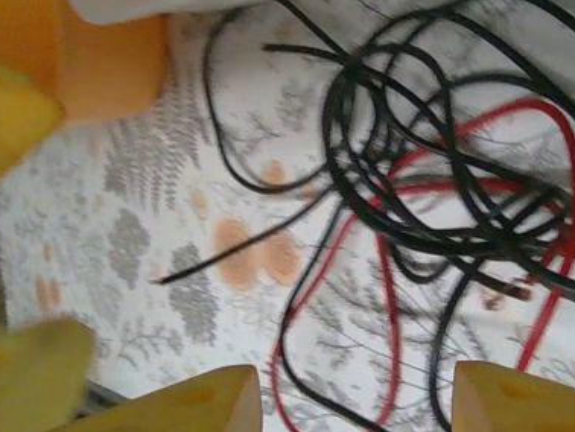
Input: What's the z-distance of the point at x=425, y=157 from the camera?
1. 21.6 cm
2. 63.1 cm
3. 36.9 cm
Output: 1
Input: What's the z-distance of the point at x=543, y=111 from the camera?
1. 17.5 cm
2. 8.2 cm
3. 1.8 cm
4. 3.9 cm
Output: 1
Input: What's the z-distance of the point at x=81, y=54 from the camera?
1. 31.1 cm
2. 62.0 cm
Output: 1
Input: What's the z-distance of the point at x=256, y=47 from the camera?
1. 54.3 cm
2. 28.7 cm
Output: 2
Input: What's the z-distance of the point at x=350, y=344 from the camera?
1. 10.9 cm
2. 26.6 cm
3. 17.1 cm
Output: 2
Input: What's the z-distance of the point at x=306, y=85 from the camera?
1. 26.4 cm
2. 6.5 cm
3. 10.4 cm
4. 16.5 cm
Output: 1
